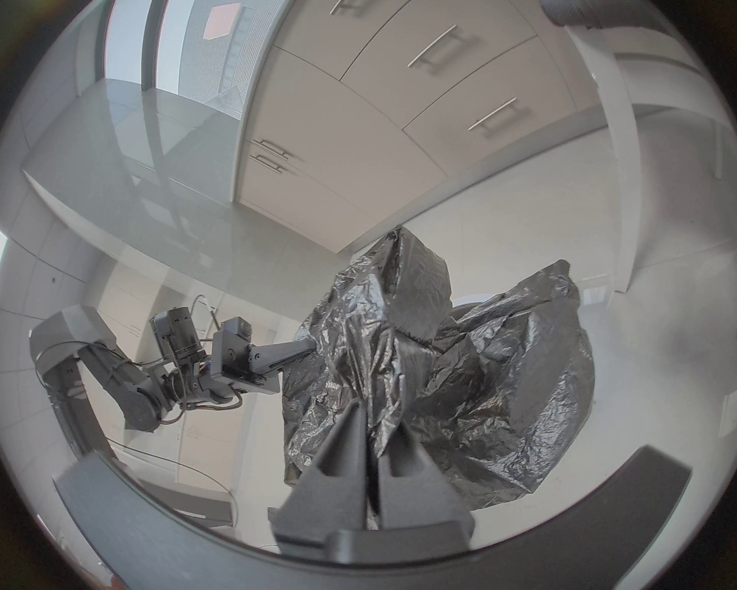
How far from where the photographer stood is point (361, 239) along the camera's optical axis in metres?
1.110

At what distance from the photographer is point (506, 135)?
14.96 inches

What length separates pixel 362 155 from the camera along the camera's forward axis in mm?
574

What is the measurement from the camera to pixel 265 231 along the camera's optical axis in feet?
3.136

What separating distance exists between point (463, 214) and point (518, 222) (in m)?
0.215

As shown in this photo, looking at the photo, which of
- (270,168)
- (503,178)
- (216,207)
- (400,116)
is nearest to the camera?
(400,116)

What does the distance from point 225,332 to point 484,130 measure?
709 millimetres

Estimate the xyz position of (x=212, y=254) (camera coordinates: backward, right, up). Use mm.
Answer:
(-782, -740, 200)

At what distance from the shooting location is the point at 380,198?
73.4 centimetres

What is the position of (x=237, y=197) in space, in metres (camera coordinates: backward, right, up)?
(-0.849, -0.679, 0.514)

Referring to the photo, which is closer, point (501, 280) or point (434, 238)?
point (501, 280)

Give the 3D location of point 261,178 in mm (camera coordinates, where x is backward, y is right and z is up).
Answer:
(-725, -467, 515)

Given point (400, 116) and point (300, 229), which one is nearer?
point (400, 116)

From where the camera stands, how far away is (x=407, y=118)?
42.7 centimetres

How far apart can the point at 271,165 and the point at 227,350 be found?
2.573ft

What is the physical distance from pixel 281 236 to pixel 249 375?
38.77 inches

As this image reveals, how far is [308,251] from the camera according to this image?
1094mm

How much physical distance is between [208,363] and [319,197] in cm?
79.6

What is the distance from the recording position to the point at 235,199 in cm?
86.3

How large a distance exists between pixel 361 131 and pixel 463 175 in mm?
381

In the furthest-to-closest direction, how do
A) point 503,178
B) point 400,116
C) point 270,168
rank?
1. point 270,168
2. point 503,178
3. point 400,116

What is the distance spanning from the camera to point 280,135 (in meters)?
0.530

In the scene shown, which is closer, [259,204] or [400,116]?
[400,116]
